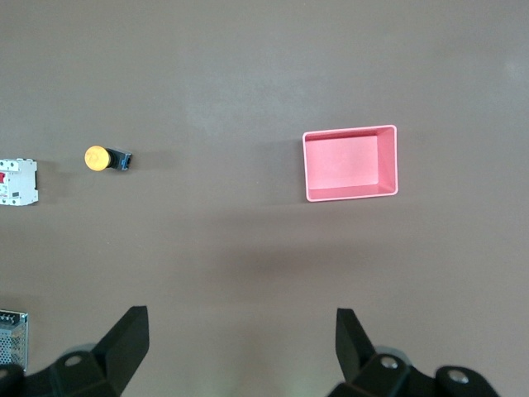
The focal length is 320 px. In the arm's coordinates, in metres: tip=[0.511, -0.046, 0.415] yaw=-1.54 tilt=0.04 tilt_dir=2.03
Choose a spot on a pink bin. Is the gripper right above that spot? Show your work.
Pink bin: pixel (350, 161)
Going straight down, the gripper lands at: (266, 202)
Offset right in the picture ≈ 0.147 m
Offset up in the picture ≈ 0.071 m
Picture right, in the arm's axes = (cos(yaw), sin(yaw)) = (cos(-1.54), sin(-1.54)) = (0.031, -1.000)
Picture up, in the arm's axes = (-sin(yaw), cos(yaw)) = (1.000, 0.031)
Move = offset right × picture right + offset up × picture up = 0.147 × (0.031, -1.000) + 0.071 × (1.000, 0.031) = (0.076, -0.145) m
Target = tip + move = (0.511, -0.046) + (0.076, -0.145) = (0.587, -0.191) m
Distance to move = √(0.076² + (-0.145)²) = 0.164 m
Lined up (within 0.02 m)? 0.164 ≥ 0.02, so no
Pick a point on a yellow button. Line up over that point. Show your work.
Yellow button: pixel (96, 156)
Going straight down, the gripper lands at: (266, 202)
Offset right in the picture ≈ -0.262 m
Offset up in the picture ≈ 0.084 m
Picture right, in the arm's axes = (cos(yaw), sin(yaw)) = (cos(-1.54), sin(-1.54)) = (0.031, -1.000)
Picture up, in the arm's axes = (-sin(yaw), cos(yaw)) = (1.000, 0.031)
Move = offset right × picture right + offset up × picture up = -0.262 × (0.031, -1.000) + 0.084 × (1.000, 0.031) = (0.076, 0.265) m
Target = tip + move = (0.511, -0.046) + (0.076, 0.265) = (0.587, 0.219) m
Distance to move = √(0.076² + 0.265²) = 0.276 m
Lined up before moving (within 0.02 m)? 0.276 ≥ 0.02, so no
